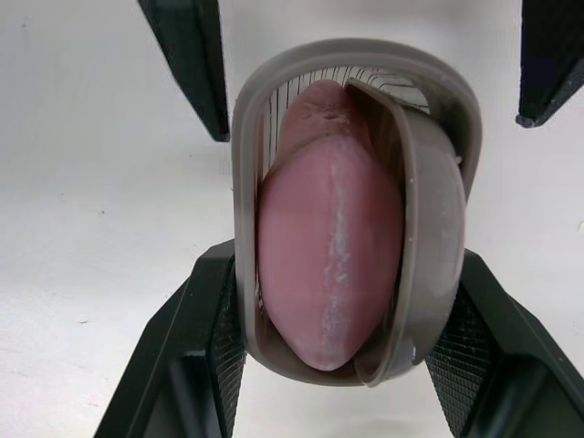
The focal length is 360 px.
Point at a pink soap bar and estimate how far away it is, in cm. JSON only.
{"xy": [331, 223], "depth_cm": 5.5}
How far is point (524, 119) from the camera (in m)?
0.075
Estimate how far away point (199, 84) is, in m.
0.068
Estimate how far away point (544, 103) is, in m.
0.078
